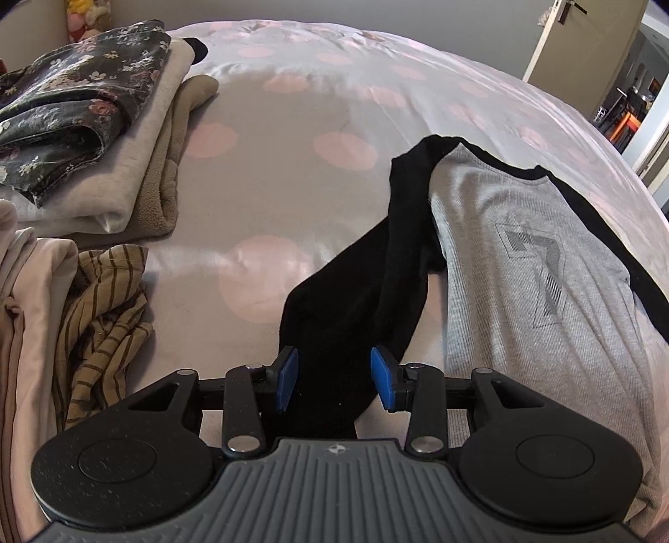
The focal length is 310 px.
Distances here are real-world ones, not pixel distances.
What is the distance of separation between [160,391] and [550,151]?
632 millimetres

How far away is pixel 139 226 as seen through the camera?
201 millimetres

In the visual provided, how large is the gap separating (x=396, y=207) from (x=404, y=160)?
0.071m

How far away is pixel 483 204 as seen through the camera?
300 mm

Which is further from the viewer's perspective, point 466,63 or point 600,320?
point 466,63

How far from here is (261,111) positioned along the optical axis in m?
0.332

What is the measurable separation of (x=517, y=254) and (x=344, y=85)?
0.348 metres

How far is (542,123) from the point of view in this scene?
0.520 meters

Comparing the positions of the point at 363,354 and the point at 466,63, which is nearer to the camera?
the point at 363,354

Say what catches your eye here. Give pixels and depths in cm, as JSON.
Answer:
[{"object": "crumpled striped garment", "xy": [100, 308], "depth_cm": 14.3}, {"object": "grey long-sleeved shirt", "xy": [523, 258], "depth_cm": 27.1}, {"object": "bedspread", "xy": [272, 187], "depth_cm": 26.4}]

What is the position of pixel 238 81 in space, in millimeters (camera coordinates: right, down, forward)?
(-142, -290, 374)

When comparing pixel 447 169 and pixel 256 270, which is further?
pixel 447 169

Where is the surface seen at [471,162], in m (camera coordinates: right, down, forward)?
(0.161, -0.138, 0.325)

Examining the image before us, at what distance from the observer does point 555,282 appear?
258 millimetres

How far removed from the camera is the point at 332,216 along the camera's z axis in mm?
257

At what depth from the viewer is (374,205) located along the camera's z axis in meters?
0.273

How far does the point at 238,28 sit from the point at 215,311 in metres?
0.804

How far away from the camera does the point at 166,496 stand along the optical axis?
39 millimetres
